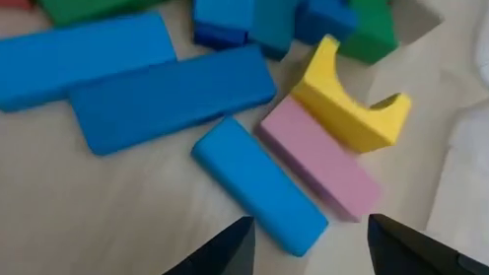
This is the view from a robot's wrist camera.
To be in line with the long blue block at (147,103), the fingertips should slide seven centimetres left.
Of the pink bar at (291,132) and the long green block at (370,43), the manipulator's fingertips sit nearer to the pink bar.
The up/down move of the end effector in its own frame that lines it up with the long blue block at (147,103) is three centimetres up.
